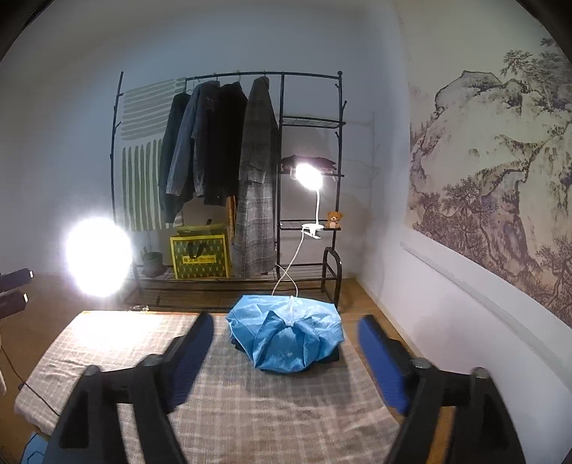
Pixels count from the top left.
The z-distance from the camera to the checked cloth seen at column 245, row 415 is 16.4 inches.
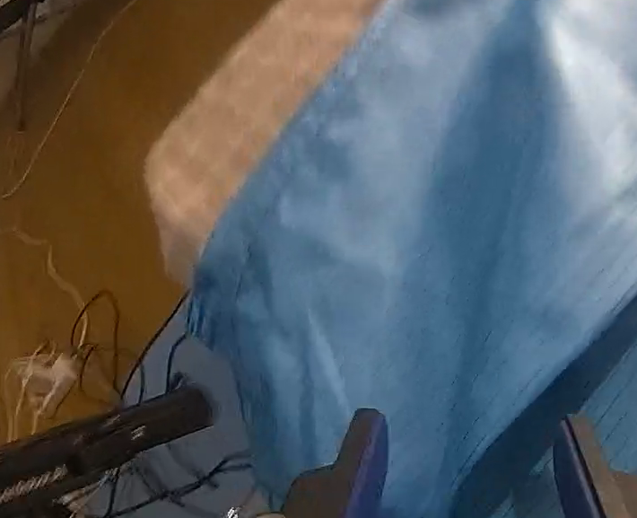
The z-distance from the camera to the spot at column 406, row 282 is 8.4 inches.
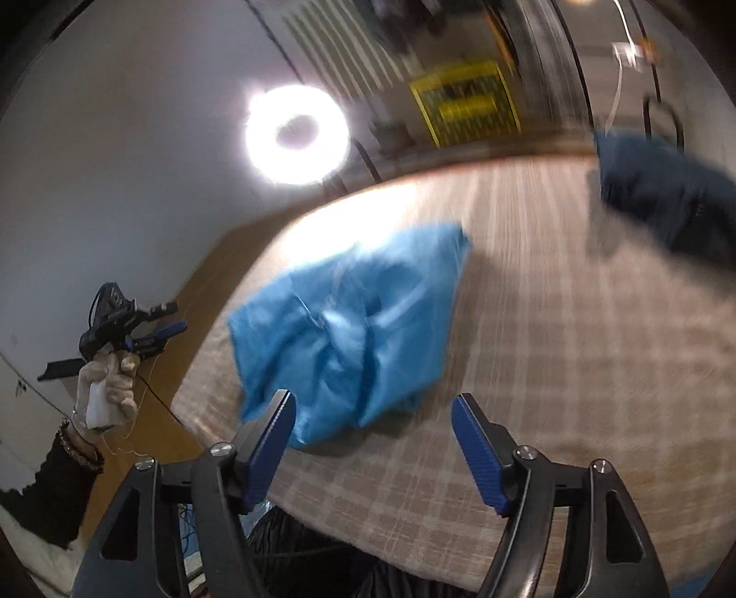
The z-distance from the camera to the spot at column 550, row 373 is 7.9 inches.
